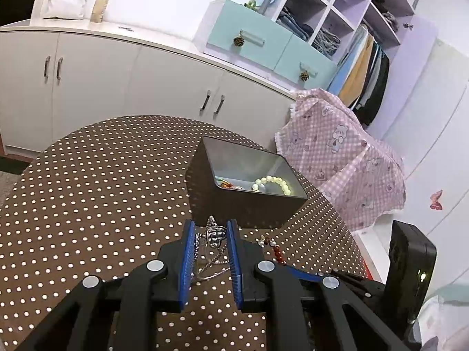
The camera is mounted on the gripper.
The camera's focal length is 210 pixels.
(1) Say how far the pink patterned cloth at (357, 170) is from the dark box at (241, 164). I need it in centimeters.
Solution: My estimate is 67 cm.
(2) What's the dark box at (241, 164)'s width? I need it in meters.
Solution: About 0.11 m across.
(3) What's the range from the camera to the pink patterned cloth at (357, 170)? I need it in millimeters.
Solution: The camera is 710 mm from the pink patterned cloth at (357, 170).
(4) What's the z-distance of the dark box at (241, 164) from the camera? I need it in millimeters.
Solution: 315 mm or so.
